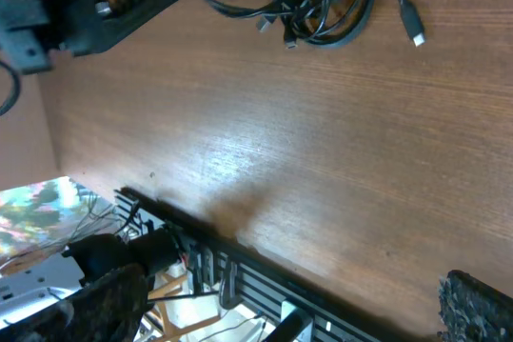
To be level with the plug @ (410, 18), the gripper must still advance 19.4 centimetres.
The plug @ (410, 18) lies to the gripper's right.
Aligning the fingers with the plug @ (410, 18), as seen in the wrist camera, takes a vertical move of 7.9 centimetres up.
